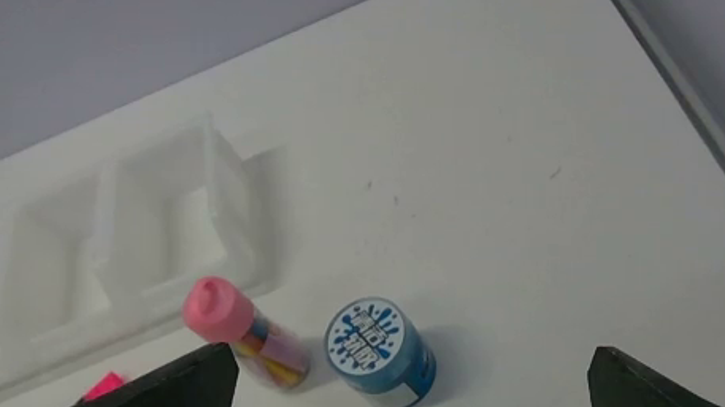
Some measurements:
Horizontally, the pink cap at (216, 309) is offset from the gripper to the left.
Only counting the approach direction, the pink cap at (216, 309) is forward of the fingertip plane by 17cm.
